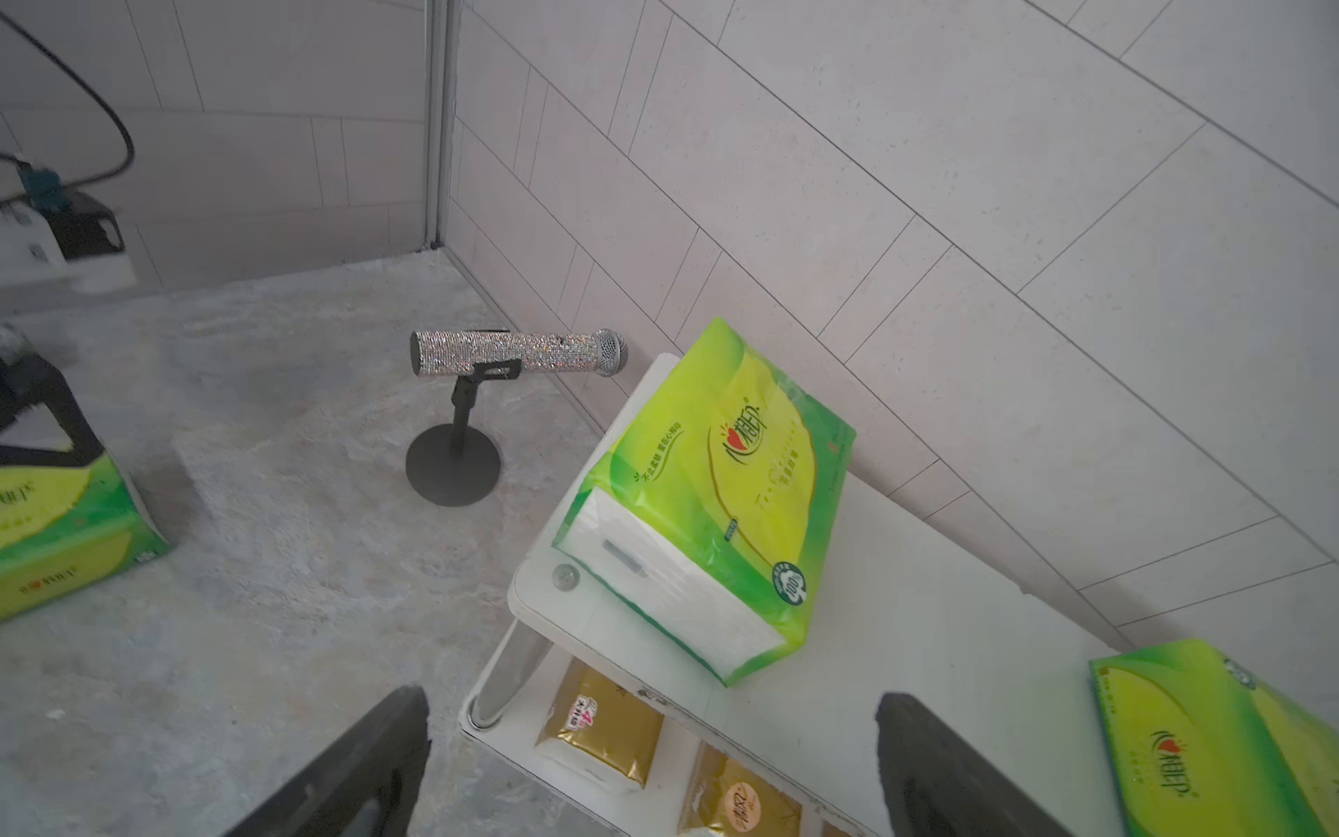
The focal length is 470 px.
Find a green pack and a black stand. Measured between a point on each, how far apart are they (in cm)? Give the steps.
Green pack: pixel (699, 518), depth ≈ 17.4 cm
Black stand: pixel (453, 460), depth ≈ 60.2 cm
Difference in the image plane ≈ 27.0 cm
Depth difference = 60.2 − 17.4 = 42.8 cm
Total distance = √(difference in the image plane² + depth difference²) = √(27.0² + 42.8²) = 50.6 cm
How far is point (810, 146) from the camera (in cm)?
41.8
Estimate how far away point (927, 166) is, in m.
0.368
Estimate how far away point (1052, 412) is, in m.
0.375
